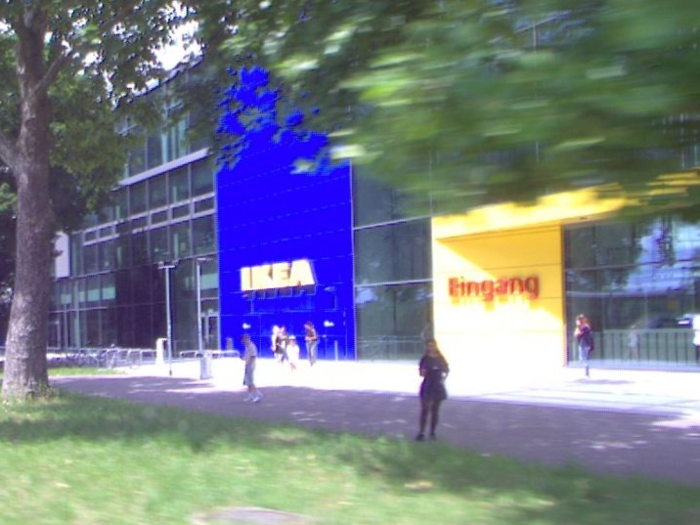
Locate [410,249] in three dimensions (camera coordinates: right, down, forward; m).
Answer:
(3.03, -0.62, 55.74)

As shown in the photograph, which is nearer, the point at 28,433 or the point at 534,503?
the point at 534,503

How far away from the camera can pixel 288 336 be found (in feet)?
123

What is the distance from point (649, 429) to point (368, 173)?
44.0ft

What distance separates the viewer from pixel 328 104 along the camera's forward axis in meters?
11.1

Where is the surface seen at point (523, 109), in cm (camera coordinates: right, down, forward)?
(72, -63, 453)

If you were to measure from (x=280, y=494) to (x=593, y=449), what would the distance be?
8.54m

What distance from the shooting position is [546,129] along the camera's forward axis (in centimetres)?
393

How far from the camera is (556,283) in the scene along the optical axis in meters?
32.9

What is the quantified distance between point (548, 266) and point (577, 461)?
20992mm

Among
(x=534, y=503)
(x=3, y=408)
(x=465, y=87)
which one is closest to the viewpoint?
(x=465, y=87)

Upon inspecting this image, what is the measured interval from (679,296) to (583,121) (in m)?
64.2

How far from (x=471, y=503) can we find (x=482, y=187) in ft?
13.2

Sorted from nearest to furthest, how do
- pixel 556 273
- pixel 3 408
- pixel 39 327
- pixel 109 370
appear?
pixel 3 408 → pixel 39 327 → pixel 556 273 → pixel 109 370

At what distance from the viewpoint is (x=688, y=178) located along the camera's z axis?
4311 mm

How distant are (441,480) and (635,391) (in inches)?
608

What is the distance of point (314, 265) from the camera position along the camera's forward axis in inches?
1645

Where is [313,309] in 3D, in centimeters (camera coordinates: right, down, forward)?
(-163, 194, 4184)

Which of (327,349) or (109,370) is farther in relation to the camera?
(327,349)

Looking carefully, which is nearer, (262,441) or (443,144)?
(443,144)

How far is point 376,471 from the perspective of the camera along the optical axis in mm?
9698

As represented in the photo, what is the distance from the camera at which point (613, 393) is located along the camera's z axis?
23.5 metres

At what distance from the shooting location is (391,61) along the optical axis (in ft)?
13.7
